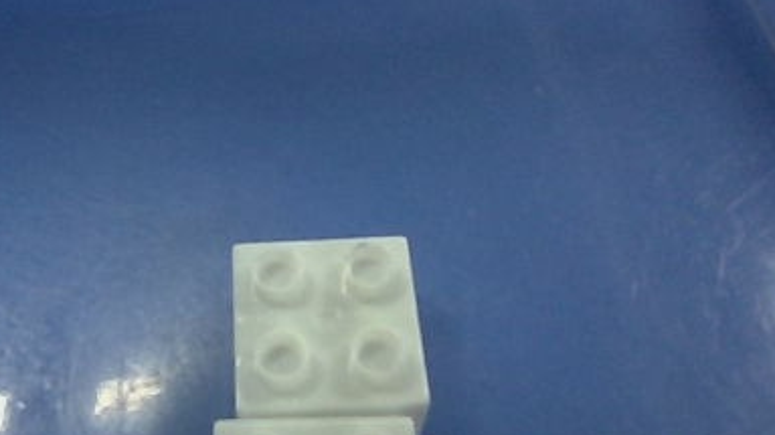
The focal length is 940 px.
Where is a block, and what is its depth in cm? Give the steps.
Position in the image: (328, 324)
Opposite edges: (236, 338), (420, 334)
Size in the image = sqrt((420 - 236)^2 + (338 - 334)^2) = 184 px
Physical size: about 3.2 cm
Distance from the camera = focal length * physical size / size in the image = 940 * 3.2 / 184 = 16.3 cm
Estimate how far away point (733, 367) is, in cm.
17.5
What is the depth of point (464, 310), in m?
0.184
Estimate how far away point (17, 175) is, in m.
0.207
